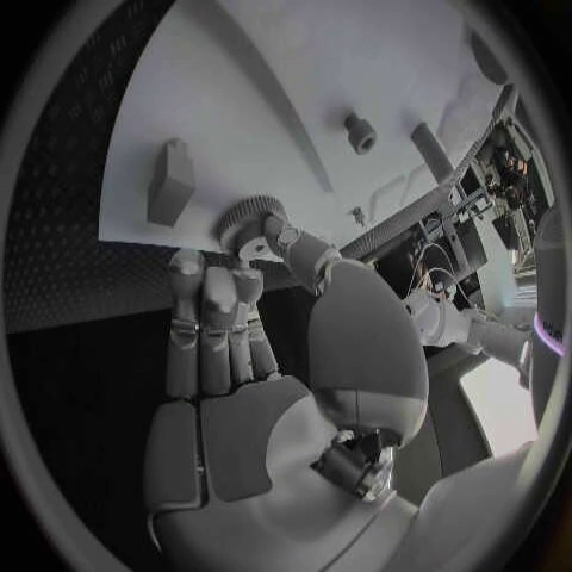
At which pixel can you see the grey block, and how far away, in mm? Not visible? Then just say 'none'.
column 171, row 181, 42 mm
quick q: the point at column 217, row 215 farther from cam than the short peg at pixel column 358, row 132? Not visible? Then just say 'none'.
Yes.
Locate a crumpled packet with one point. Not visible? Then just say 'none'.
none
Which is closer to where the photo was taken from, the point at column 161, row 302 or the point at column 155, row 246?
The point at column 155, row 246.
